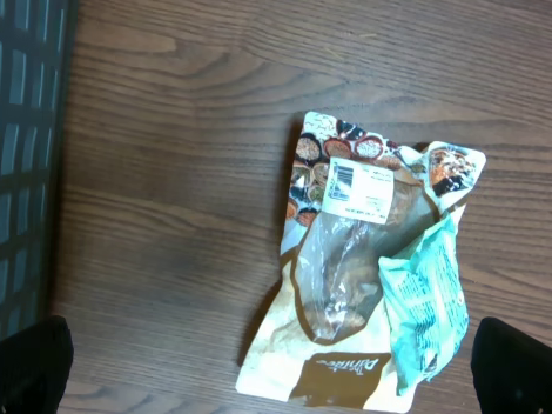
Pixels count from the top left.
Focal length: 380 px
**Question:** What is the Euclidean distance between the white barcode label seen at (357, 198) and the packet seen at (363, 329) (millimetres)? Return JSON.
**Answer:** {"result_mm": 103}

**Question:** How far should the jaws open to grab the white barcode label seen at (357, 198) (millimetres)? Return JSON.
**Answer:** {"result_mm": 49}

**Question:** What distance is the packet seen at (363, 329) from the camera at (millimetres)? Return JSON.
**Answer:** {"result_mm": 293}

